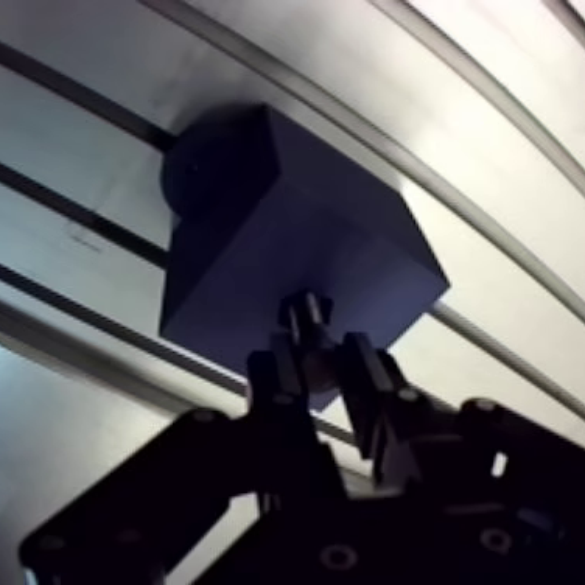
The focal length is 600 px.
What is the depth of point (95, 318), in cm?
30.1
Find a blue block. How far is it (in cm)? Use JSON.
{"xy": [294, 224], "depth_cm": 18.2}
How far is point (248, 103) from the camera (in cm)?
23.1
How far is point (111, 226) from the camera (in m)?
0.270
